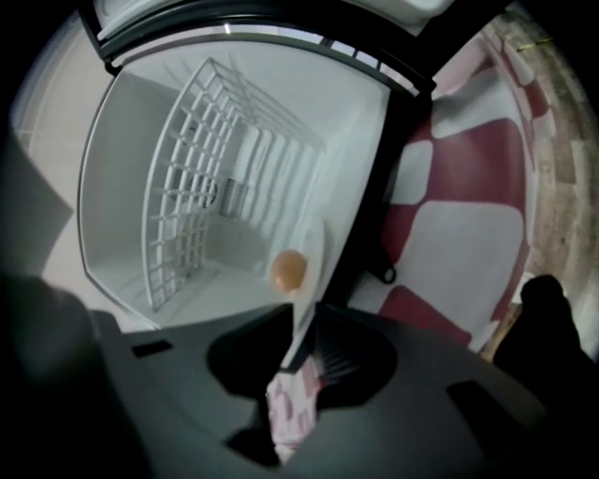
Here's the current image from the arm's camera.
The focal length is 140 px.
Operator: Taking depth into account, what's the distance between the egg at <289, 268> and the spot at <180, 310>? A rough figure will do. Don't use digits.
Robot: Nineteen centimetres
Operator: How far is the spot at <416, 135> from the spot at <292, 280>? A rough figure will do. Don't use digits.
Robot: Twenty-one centimetres
Operator: What's the camera's distance to the egg at <289, 268>? A rough figure will do. Don't use digits.
Robot: Sixteen centimetres
Operator: From the camera's point of view, which is nearer: the spot at <229, 210> or the spot at <226, 121>?
Robot: The spot at <226, 121>
Operator: Which is closer to the camera if you compare the spot at <292, 280> and the spot at <205, 131>?
Robot: The spot at <292, 280>
Operator: Distance from camera to the spot at <416, 135>: does it exceed 21 centimetres? Reply YES or NO.
Robot: NO
